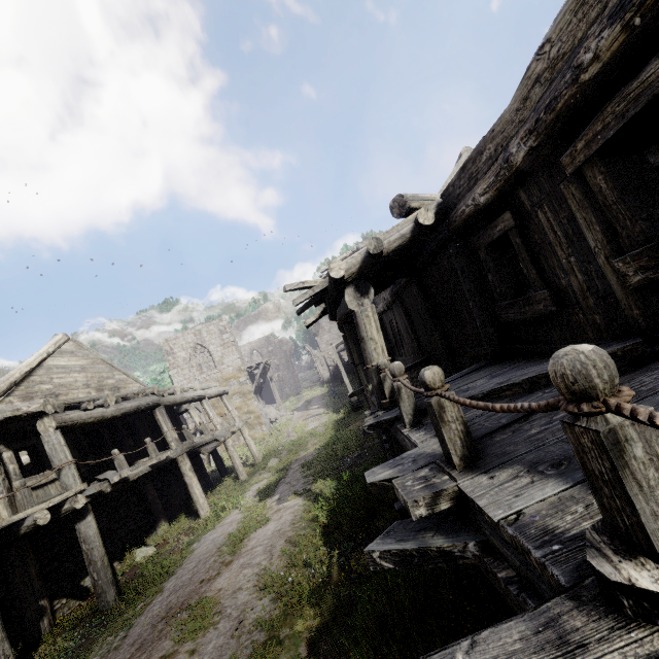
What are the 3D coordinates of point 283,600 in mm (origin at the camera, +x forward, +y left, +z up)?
(4938, 687, -4066)

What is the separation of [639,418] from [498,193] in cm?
417

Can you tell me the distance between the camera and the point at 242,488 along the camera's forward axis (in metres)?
13.9

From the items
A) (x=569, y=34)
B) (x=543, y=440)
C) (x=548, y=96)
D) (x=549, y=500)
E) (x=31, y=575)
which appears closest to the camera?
(x=549, y=500)

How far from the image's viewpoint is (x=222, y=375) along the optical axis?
96.2 ft

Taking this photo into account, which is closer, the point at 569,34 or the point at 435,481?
the point at 435,481

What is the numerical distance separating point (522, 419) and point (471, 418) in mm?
617

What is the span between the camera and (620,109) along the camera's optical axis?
2.52 metres

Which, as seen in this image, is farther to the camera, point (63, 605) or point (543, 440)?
point (63, 605)

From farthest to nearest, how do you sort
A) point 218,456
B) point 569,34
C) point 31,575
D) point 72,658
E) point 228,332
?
point 228,332, point 218,456, point 31,575, point 72,658, point 569,34

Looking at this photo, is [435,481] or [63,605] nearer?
[435,481]

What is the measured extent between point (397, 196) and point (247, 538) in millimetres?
8564

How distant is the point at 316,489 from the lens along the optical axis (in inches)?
384

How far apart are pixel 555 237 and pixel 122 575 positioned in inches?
553

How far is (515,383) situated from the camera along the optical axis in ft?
11.5

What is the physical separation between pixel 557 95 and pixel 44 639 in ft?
45.0

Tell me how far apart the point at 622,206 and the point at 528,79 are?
65.0 inches

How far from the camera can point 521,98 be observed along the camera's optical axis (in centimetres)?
351

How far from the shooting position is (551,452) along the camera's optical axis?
6.91 feet

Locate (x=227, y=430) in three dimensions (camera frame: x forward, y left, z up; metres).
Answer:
(17.16, 5.33, -5.28)

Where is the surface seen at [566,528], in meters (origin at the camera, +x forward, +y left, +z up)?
(1.46, -1.05, -0.89)

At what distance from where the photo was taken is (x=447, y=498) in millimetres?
2248

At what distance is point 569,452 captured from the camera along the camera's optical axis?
202 centimetres
